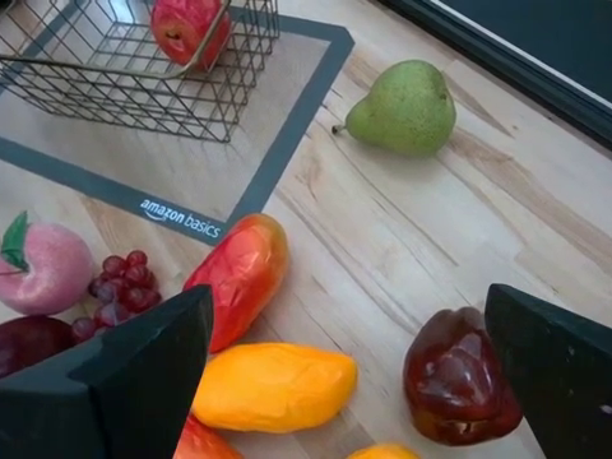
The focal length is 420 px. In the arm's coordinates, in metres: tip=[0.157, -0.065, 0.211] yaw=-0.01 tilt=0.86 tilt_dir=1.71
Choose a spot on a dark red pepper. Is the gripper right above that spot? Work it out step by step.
Dark red pepper: pixel (466, 409)
Spot straight below the gripper: (379, 400)
Error right in the picture ≈ 0.050 m
Error up in the picture ≈ -0.012 m
Picture right, in the arm's axes = (cos(yaw), sin(yaw)) = (cos(-0.01), sin(-0.01)) = (1.000, -0.010)
Picture up, in the arm's axes = (-sin(yaw), cos(yaw)) = (0.010, 1.000)
Move = error right × picture right + error up × picture up = 0.050 × (1.000, -0.010) + (-0.012) × (0.010, 1.000) = (0.050, -0.013) m
Goal = tip + move = (0.157, -0.065) + (0.050, -0.013) = (0.207, -0.078) m
Length of the move = √(0.050² + (-0.013)²) = 0.052 m
Lined up (within 0.02 m)? 0.052 ≥ 0.02, so no
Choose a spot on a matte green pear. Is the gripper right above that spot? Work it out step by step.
Matte green pear: pixel (400, 120)
Spot straight below the gripper: (379, 400)
Error right in the picture ≈ 0.034 m
Error up in the picture ≈ 0.206 m
Picture right, in the arm's axes = (cos(yaw), sin(yaw)) = (cos(-0.01), sin(-0.01)) = (1.000, -0.010)
Picture up, in the arm's axes = (-sin(yaw), cos(yaw)) = (0.010, 1.000)
Move = error right × picture right + error up × picture up = 0.034 × (1.000, -0.010) + 0.206 × (0.010, 1.000) = (0.036, 0.206) m
Goal = tip + move = (0.157, -0.065) + (0.036, 0.206) = (0.193, 0.141) m
Length of the move = √(0.036² + 0.206²) = 0.209 m
Lined up (within 0.02 m)? 0.209 ≥ 0.02, so no
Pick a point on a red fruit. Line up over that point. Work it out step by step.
Red fruit: pixel (194, 19)
Spot straight below the gripper: (379, 400)
Error right in the picture ≈ -0.148 m
Error up in the picture ≈ 0.330 m
Picture right, in the arm's axes = (cos(yaw), sin(yaw)) = (cos(-0.01), sin(-0.01)) = (1.000, -0.010)
Picture up, in the arm's axes = (-sin(yaw), cos(yaw)) = (0.010, 1.000)
Move = error right × picture right + error up × picture up = -0.148 × (1.000, -0.010) + 0.330 × (0.010, 1.000) = (-0.145, 0.331) m
Goal = tip + move = (0.157, -0.065) + (-0.145, 0.331) = (0.012, 0.266) m
Length of the move = √((-0.145)² + 0.331²) = 0.361 m
Lined up already (within 0.02 m)? 0.361 ≥ 0.02, so no
